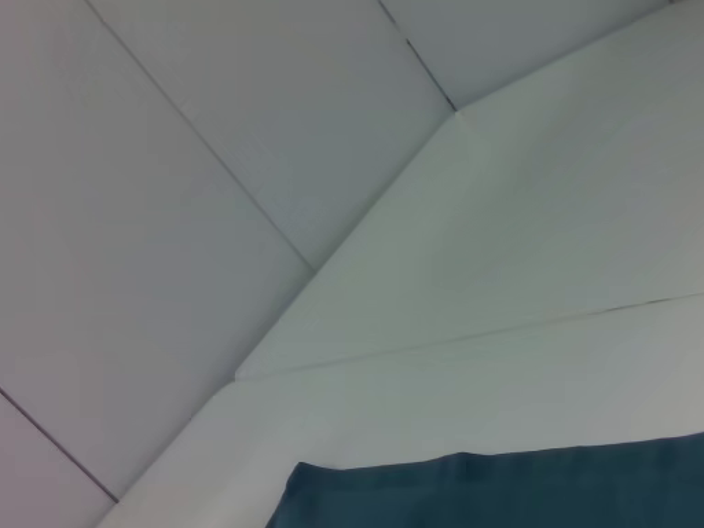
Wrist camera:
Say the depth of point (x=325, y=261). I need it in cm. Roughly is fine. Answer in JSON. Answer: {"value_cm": 113}
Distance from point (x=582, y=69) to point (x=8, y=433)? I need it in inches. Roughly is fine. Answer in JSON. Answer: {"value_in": 31}
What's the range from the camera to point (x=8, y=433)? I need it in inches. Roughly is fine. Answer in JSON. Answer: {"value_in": 34}
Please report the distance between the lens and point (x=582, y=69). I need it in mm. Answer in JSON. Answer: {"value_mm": 1059}
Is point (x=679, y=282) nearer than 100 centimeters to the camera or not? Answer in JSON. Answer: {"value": true}
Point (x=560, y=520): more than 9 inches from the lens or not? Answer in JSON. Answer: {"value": true}
